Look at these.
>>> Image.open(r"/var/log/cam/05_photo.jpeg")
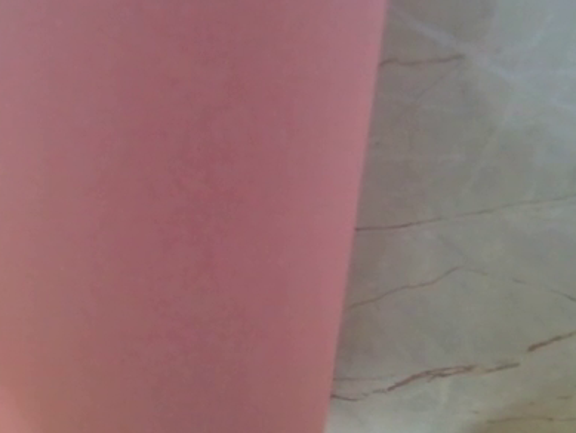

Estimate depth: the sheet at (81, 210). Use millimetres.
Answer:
Approx. 67 mm
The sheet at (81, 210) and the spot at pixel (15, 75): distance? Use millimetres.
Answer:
Approx. 16 mm
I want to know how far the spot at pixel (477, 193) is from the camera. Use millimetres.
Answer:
Approx. 65 mm
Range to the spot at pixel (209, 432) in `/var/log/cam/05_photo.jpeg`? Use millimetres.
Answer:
Approx. 80 mm
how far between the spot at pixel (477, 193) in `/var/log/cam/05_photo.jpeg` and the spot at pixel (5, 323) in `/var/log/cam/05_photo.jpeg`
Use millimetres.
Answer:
Approx. 62 mm
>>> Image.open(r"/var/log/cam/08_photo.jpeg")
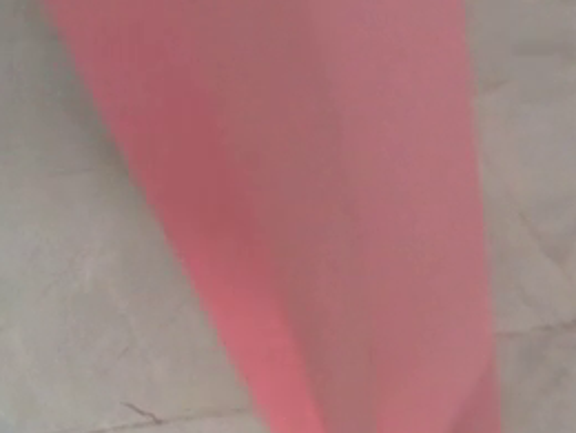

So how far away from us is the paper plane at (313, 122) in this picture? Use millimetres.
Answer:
Approx. 184 mm
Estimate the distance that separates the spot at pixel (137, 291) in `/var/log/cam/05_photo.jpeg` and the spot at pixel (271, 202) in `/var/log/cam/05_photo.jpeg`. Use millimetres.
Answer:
Approx. 21 mm
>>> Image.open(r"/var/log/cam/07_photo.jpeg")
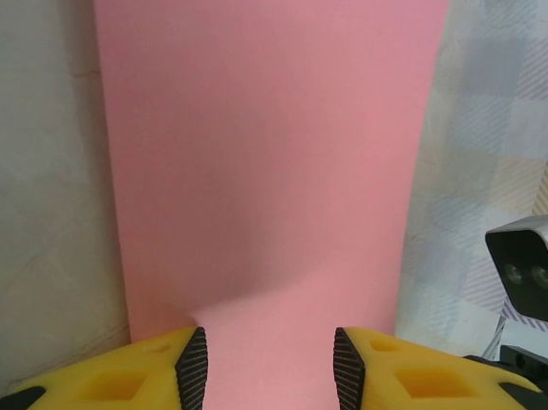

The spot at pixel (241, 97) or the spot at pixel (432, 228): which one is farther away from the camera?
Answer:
The spot at pixel (432, 228)
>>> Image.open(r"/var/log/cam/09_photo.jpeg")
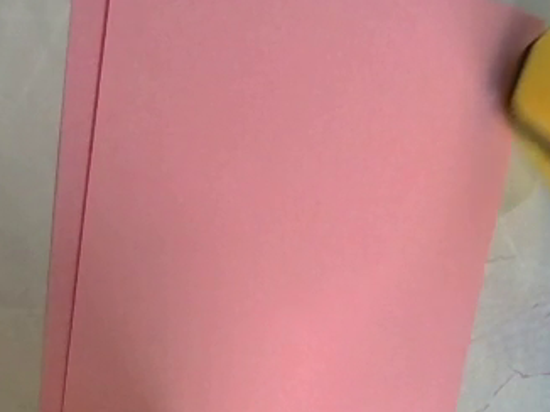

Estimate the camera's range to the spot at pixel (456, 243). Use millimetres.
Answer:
Approx. 132 mm
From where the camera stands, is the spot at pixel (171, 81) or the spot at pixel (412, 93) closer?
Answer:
The spot at pixel (171, 81)
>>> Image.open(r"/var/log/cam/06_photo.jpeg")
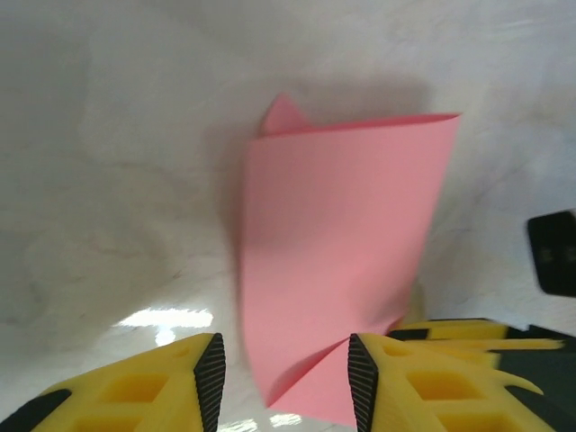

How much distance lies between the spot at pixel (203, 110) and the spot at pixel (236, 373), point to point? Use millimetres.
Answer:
Approx. 94 mm
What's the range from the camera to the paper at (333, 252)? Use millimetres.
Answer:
Approx. 135 mm
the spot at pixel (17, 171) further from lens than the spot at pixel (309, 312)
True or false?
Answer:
False
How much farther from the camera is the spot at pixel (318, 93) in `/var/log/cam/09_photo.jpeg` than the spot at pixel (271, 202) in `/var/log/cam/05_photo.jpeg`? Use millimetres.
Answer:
27 mm
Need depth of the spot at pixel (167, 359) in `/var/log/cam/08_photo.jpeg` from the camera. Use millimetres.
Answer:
Approx. 184 mm
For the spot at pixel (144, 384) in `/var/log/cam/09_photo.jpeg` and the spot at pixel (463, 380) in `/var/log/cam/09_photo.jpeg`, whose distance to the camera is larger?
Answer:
The spot at pixel (463, 380) in `/var/log/cam/09_photo.jpeg`
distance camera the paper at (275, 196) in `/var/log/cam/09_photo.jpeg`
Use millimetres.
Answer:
Approx. 92 mm
